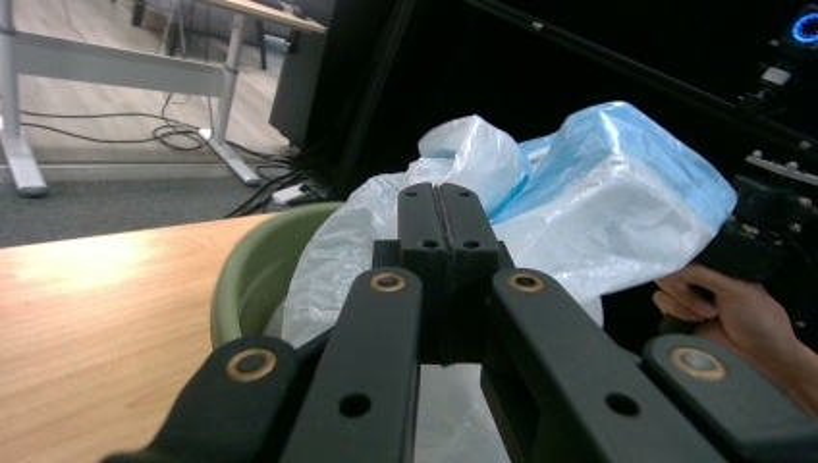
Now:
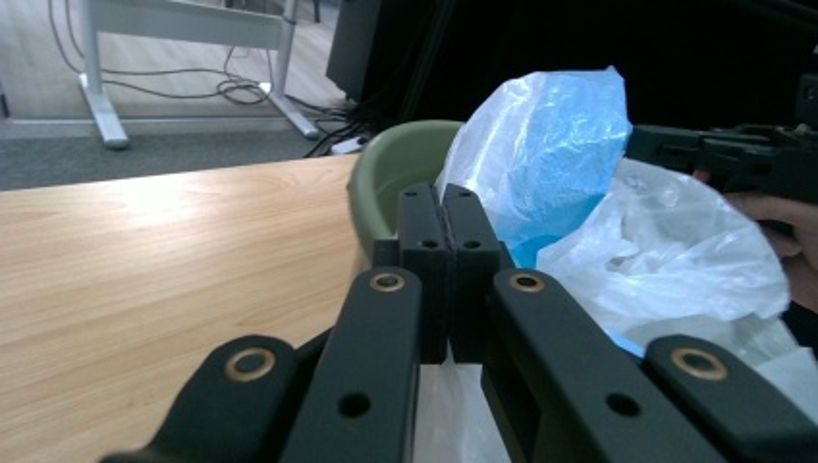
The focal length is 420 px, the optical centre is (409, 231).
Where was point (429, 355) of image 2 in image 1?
on the gripper
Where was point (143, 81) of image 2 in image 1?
[70, 125]
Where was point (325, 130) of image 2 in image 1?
[266, 176]
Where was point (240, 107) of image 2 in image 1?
[177, 152]
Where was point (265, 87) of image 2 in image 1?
[205, 133]
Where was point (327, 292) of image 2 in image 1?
hidden
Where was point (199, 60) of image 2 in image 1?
[136, 104]
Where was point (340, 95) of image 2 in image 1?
[283, 142]
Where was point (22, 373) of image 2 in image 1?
out of view
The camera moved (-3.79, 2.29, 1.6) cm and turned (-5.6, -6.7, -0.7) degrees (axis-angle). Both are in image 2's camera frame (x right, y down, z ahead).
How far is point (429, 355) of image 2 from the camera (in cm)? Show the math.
Same point in image 1: it moves with the camera, so can't triangulate
Depth by eye ~ 8.9 cm
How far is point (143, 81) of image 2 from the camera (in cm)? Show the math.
Same point in image 1: (70, 125)
Lens distortion: small
Corrected for the turn = (70, 125) rotated by (5.6, 6.7, 0.7) degrees = (138, 87)
Disparity in y = 87 - 81 = 6 px, too small to triangulate
Depth by eye ~ 179.8 cm
